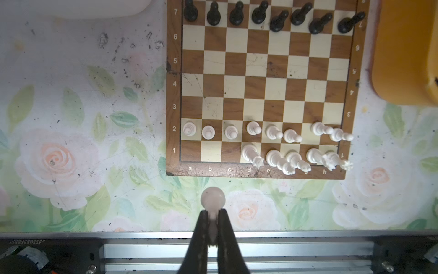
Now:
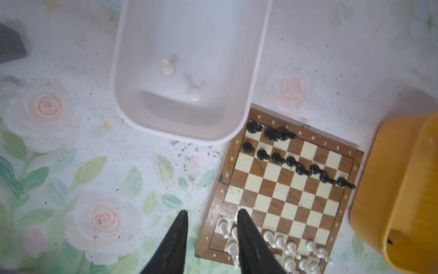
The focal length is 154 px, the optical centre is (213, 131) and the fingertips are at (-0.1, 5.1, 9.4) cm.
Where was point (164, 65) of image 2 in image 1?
out of view
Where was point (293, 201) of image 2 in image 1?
[277, 73]
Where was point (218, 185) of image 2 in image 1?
[168, 78]
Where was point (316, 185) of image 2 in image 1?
[306, 41]
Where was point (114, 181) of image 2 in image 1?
[51, 112]
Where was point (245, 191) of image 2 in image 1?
[205, 76]
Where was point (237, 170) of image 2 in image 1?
[187, 51]
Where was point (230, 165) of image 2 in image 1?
[175, 47]
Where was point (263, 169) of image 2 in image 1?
[222, 39]
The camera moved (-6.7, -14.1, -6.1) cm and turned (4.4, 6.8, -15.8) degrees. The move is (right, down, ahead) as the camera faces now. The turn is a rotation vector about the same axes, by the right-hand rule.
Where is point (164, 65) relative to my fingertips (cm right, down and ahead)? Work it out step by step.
In image 1: out of view, so can't triangulate
Depth by eye ≈ 23.2 cm
Right of the camera ≈ -7.3 cm
Down from the camera ≈ -9.4 cm
Offset = (right, down, depth) - fingertips = (-7.3, -9.4, 23.2) - (-0.1, 5.1, 9.4) = (-7.2, -14.5, 13.8) cm
Would the fingertips close on that exact spot? no
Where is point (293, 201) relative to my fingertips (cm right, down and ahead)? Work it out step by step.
In image 1: (277, 73)
Lens distortion: small, but non-square pixels can throw off triangulation
Depth by eye ≈ 26.2 cm
Right of the camera ≈ 13.6 cm
Down from the camera ≈ 11.0 cm
Offset = (right, down, depth) - fingertips = (13.6, 11.0, 26.2) - (-0.1, 5.1, 9.4) = (13.7, 5.9, 16.8) cm
Would the fingertips close on that exact spot? no
